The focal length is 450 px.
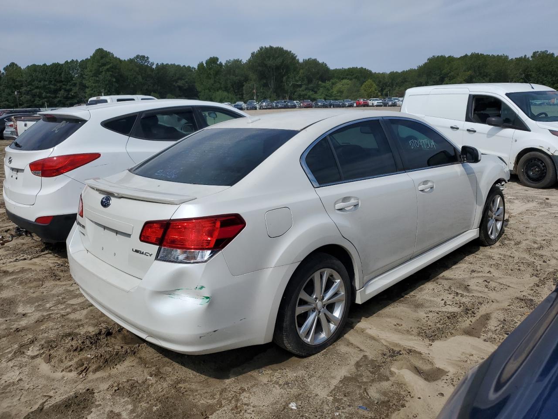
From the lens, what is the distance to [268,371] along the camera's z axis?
3.01 meters

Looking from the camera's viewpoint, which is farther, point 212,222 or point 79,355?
point 79,355

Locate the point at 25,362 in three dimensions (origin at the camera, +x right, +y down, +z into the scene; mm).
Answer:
(-1771, 1069, 3168)

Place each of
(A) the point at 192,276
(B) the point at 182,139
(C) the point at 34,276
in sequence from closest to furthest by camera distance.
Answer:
(A) the point at 192,276 → (B) the point at 182,139 → (C) the point at 34,276

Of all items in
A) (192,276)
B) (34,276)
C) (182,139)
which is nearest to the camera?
(192,276)

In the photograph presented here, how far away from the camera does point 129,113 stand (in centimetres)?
543

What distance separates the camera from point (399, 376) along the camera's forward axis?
292 centimetres

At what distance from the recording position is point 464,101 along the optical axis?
934 cm

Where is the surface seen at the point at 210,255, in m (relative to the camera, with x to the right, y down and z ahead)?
(-0.38, 0.26, 2.52)

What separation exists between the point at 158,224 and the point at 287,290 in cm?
89

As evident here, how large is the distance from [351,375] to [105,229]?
6.18 feet

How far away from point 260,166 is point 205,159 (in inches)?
20.4

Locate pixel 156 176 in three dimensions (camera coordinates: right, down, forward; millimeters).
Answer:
(-883, -238, 3279)

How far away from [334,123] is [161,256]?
1.70 meters

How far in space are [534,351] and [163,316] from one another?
6.06 feet

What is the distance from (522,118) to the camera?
8625 millimetres

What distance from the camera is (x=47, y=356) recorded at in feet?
10.6

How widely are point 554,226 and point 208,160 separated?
5199mm

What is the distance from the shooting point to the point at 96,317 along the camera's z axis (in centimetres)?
379

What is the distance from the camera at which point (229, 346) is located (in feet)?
8.87

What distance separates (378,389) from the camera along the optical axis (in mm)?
2783

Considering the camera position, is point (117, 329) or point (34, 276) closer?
point (117, 329)

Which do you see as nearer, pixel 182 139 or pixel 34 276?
pixel 182 139
